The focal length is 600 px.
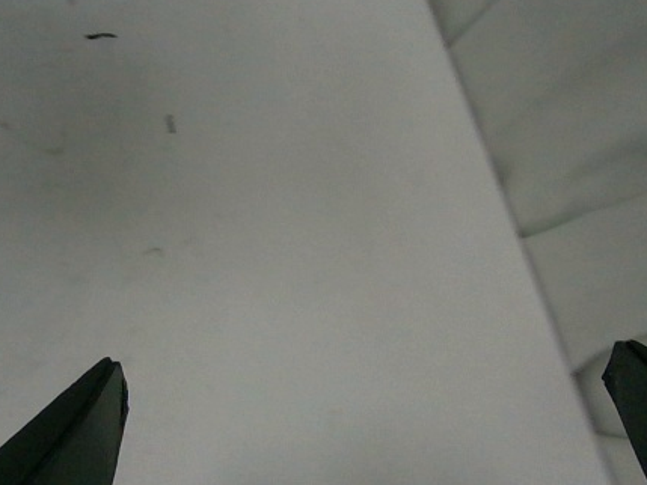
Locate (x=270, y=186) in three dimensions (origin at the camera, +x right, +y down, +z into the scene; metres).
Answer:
(-0.028, -0.030, 0.315)

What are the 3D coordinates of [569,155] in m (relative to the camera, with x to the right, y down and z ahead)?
(0.138, -0.049, 0.344)

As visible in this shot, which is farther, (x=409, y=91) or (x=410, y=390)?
(x=409, y=91)

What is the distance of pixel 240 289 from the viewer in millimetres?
285

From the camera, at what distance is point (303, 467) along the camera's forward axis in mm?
272

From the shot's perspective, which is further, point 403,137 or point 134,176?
point 403,137

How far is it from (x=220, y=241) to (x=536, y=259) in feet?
0.67

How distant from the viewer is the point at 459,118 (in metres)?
0.41

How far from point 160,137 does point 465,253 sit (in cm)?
19.1

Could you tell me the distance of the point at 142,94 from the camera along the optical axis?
11.61 inches

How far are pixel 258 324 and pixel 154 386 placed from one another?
5.7 cm

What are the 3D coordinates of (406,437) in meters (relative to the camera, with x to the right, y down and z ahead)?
(0.041, 0.098, 0.305)

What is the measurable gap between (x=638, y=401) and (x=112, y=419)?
0.271ft

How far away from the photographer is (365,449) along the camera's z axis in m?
0.29

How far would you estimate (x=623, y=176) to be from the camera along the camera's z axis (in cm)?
32.0

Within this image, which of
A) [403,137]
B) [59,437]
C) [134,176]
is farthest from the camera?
[403,137]

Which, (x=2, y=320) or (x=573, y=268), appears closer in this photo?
(x=2, y=320)

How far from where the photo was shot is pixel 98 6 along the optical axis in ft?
0.98

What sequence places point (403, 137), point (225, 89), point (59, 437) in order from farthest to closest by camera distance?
point (403, 137) → point (225, 89) → point (59, 437)

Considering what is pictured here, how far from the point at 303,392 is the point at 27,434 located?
214mm

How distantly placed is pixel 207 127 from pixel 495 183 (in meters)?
0.20

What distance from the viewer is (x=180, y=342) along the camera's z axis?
262 millimetres

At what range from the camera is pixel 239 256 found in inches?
11.46
